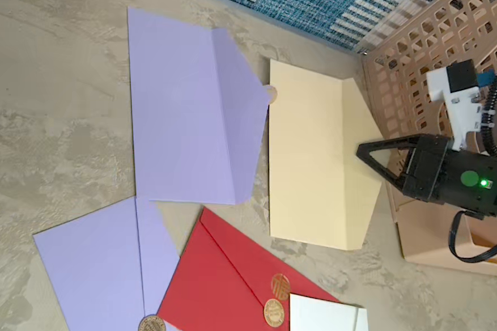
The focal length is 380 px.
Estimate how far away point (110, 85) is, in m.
0.39
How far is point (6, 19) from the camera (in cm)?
35.9
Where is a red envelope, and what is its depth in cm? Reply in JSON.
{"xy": [218, 295], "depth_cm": 35.8}
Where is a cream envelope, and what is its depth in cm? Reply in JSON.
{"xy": [323, 187], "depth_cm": 47.8}
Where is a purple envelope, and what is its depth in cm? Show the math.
Pixel: (199, 97)
Endpoints: (131, 107), (268, 103)
Apparent span = √((268 - 131)² + (107 - 103)²) = 137 px
Real span ≈ 15.0 cm
Depth = focal length × real span / apparent span = 380 × 15.0 / 137 = 41.6 cm
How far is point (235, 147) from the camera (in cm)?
42.5
